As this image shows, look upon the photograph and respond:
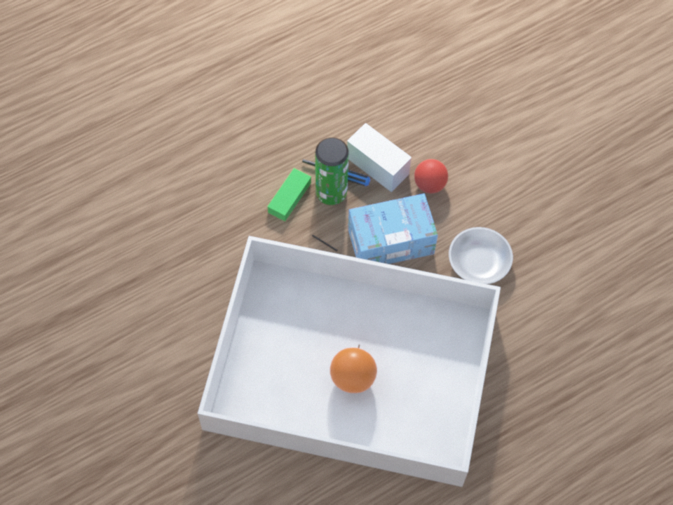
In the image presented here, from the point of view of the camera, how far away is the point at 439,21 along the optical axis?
7.110 ft

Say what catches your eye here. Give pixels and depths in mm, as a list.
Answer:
- bowl (480, 255): 1948 mm
- can (331, 170): 1888 mm

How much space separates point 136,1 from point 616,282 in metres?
0.991

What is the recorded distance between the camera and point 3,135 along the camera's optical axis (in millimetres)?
2046

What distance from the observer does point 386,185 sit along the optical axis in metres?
2.000

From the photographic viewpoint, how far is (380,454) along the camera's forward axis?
67.95 inches

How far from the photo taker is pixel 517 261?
1.948 metres

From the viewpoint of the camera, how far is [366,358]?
5.891 ft

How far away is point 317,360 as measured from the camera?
6.114 ft

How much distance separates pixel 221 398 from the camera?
6.015 feet

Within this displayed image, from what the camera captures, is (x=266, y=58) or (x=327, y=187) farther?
(x=266, y=58)

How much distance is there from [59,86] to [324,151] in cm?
52.6

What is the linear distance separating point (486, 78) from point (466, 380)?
0.571 meters

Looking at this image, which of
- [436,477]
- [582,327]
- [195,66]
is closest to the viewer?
[436,477]

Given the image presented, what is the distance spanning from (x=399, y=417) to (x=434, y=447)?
70 mm

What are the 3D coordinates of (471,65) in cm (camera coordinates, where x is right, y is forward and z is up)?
(24.0, 212.4, 33.2)

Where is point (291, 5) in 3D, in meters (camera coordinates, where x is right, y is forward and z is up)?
(-0.082, 2.180, 0.450)

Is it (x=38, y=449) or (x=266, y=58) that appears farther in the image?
(x=266, y=58)
